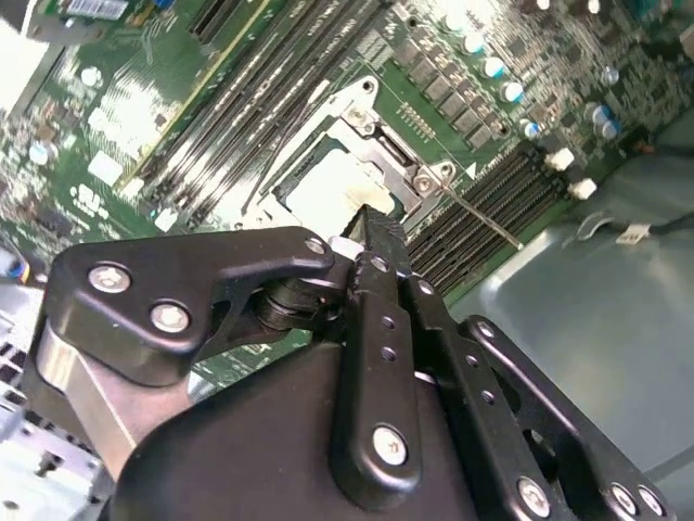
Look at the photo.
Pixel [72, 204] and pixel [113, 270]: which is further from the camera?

Pixel [72, 204]

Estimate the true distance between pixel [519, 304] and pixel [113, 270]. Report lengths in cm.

19.4 centimeters

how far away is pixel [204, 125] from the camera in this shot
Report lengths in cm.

20.1 centimeters

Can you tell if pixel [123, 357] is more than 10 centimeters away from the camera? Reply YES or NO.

NO

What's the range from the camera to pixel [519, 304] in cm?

21.8 centimeters

